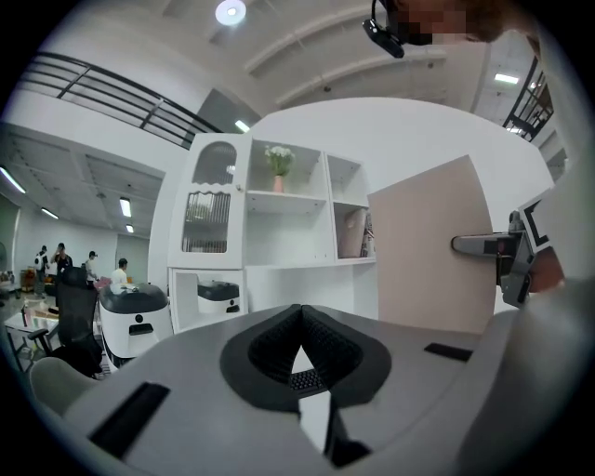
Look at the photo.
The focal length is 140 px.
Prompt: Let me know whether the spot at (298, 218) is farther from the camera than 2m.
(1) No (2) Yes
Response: 1

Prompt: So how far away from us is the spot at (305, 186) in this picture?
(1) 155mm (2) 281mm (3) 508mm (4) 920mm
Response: 4

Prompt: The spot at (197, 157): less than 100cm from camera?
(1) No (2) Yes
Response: 2

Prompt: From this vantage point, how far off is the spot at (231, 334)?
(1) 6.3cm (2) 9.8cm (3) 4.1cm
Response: 1

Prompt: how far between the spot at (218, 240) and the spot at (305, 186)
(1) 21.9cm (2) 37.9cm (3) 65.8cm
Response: 3

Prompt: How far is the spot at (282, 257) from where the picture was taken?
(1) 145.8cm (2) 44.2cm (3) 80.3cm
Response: 3

